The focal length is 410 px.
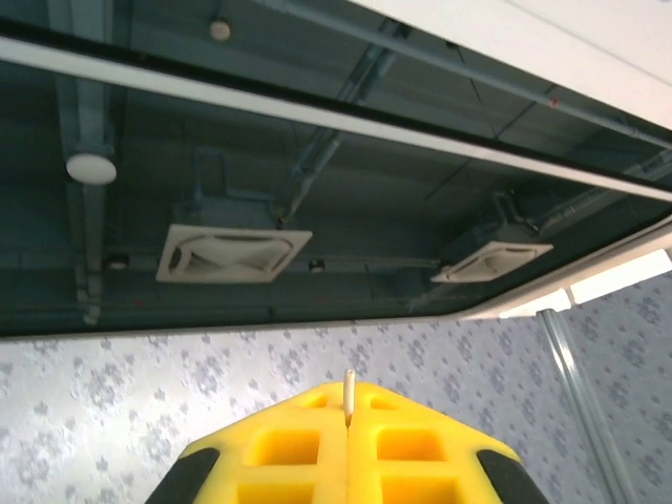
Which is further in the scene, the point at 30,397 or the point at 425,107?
the point at 425,107

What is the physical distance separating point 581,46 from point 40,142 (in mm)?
2747

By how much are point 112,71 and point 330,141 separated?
1.074 m

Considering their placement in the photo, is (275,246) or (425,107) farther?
(275,246)

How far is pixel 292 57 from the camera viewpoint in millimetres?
2017

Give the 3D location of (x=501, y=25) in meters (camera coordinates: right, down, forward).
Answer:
(0.556, -0.788, 1.416)

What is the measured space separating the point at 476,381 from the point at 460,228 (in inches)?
136.28

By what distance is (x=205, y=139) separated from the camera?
251.5 cm

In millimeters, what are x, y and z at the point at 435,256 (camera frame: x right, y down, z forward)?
(870, 37, 3817)

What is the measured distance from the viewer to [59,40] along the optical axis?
1.246m

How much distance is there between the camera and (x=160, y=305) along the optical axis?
369.2 cm

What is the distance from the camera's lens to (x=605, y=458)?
77.1 cm

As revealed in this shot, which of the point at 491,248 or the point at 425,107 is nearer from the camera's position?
the point at 425,107

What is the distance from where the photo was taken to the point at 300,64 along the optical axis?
81.05 inches

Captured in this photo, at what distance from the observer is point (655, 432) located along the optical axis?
28.52 inches

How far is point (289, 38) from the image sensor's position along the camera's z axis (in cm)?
192.4

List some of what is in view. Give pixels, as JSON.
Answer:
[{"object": "whitish strand", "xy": [349, 385]}]

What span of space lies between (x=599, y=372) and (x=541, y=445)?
197mm
